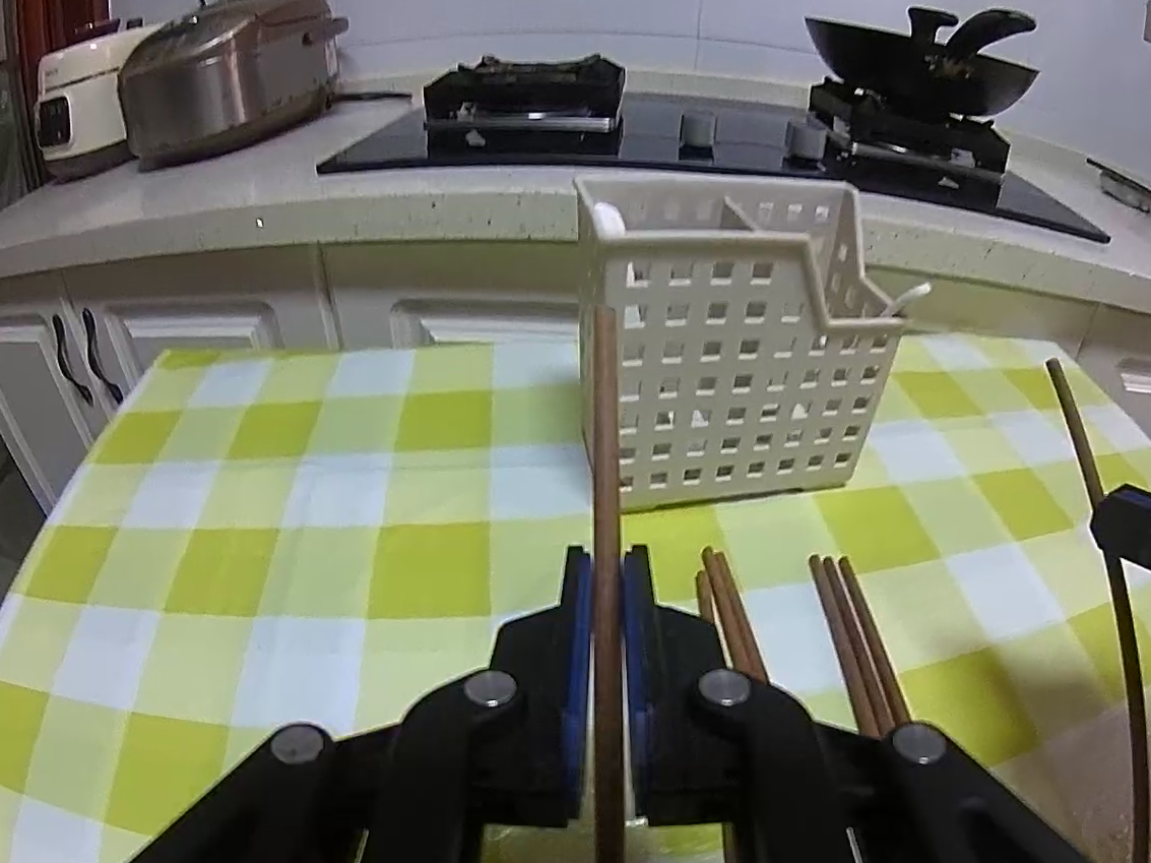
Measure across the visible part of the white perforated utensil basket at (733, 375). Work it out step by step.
True size ~ 16.4 cm
Edge pixels: (749, 177), (761, 496)
Apparent size = sqrt((761 - 749)**2 + (496 - 177)**2) = 319 px
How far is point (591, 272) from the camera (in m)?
0.258
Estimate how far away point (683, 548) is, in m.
0.296
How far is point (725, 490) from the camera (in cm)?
31.4
